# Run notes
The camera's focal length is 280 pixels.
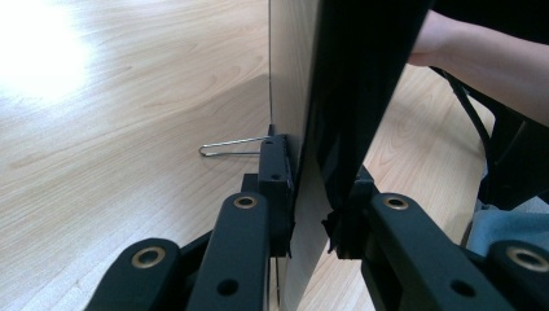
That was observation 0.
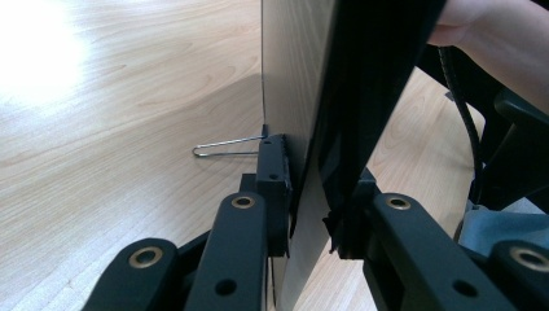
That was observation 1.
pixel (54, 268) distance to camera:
18 cm
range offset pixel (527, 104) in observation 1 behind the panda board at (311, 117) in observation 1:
33 cm
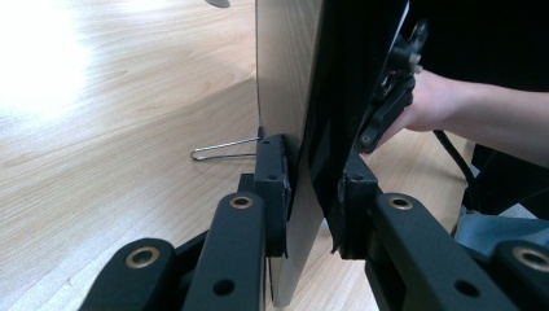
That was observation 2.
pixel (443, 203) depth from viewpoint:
38 cm
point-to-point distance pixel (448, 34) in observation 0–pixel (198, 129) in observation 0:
30 cm
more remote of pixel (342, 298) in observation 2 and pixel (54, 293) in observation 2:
pixel (342, 298) in observation 2
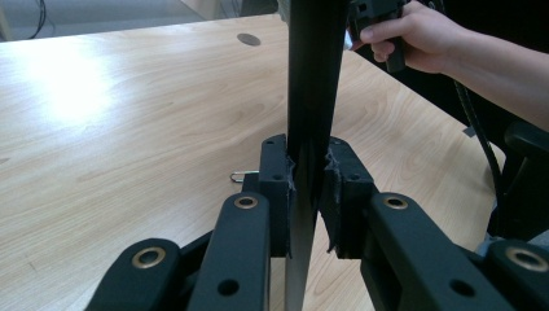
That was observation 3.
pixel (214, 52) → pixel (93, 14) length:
151 cm
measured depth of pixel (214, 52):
49 cm
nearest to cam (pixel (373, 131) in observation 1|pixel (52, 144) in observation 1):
pixel (373, 131) in observation 1
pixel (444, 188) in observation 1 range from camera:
38 cm
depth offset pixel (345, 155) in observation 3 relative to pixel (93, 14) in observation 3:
-145 cm
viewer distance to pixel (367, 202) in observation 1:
8 cm
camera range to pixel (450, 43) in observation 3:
34 cm
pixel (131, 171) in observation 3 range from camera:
29 cm
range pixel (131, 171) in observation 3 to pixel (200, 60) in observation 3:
25 cm
